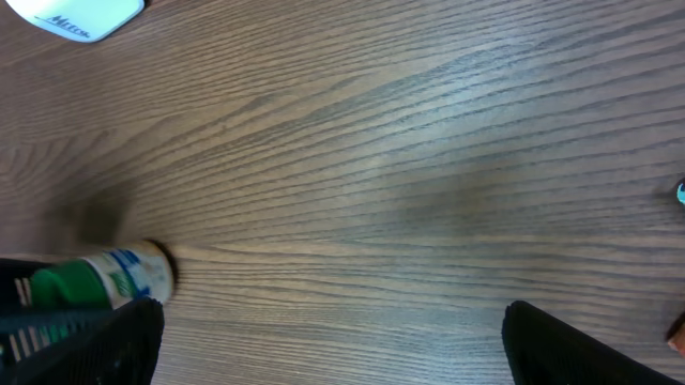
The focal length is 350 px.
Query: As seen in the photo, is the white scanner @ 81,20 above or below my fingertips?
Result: In the photo, the white scanner @ 81,20 is above the fingertips.
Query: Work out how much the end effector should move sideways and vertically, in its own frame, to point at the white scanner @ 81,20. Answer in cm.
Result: The in-plane displacement from the gripper axis to the white scanner @ 81,20 amounts to 22.1 cm to the left and 8.2 cm up.
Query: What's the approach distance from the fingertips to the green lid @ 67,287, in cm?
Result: The remaining forward travel before the fingers are even with the green lid @ 67,287 is 12.6 cm.
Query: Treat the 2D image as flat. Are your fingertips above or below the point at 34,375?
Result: In the 2D image, the fingertips are above the point at 34,375.
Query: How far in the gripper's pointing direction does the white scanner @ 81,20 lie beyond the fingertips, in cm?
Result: In the pointing direction, the distance still to close between the jaws and the white scanner @ 81,20 is 25.3 cm.
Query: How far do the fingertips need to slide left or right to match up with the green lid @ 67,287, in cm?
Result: To line the gripper up with the green lid @ 67,287, it needs to move 19.9 cm to the left.
